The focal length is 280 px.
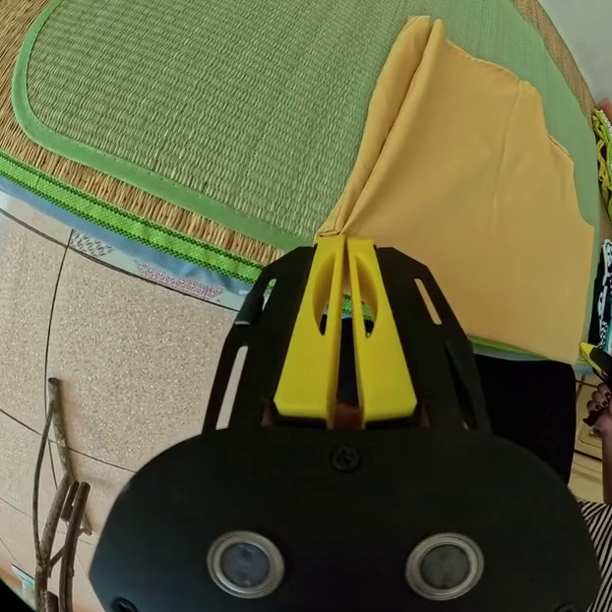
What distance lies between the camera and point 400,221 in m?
0.247

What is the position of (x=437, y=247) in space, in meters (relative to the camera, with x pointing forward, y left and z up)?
(0.265, -0.138, 0.059)

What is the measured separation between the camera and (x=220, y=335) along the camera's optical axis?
834mm

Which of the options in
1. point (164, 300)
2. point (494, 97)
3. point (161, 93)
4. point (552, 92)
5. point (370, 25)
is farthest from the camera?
point (164, 300)

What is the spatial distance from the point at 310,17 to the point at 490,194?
1.019 feet

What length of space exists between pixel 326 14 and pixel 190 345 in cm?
84.0

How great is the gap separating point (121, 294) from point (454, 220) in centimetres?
83.3

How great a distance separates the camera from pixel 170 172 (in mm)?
179

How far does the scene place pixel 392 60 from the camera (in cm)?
20.6

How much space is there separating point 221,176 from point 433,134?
0.749ft

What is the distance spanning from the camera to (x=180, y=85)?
16.4cm

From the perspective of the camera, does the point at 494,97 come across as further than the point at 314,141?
Yes

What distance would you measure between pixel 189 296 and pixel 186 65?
0.682 m

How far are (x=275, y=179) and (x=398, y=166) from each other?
123 millimetres

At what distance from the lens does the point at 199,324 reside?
80.5 cm

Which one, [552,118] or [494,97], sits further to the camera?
[552,118]

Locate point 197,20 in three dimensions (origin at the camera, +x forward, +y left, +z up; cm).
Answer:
(14.9, 11.2, 24.1)

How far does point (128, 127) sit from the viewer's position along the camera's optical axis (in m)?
0.159

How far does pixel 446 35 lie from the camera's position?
0.761ft

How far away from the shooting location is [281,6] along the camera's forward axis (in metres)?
0.169

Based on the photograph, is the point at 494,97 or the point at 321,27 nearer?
the point at 321,27

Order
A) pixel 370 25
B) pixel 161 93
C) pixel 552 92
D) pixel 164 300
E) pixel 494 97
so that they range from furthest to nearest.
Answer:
1. pixel 164 300
2. pixel 552 92
3. pixel 494 97
4. pixel 370 25
5. pixel 161 93

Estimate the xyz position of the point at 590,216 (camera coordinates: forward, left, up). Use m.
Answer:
(0.520, -0.867, 0.224)
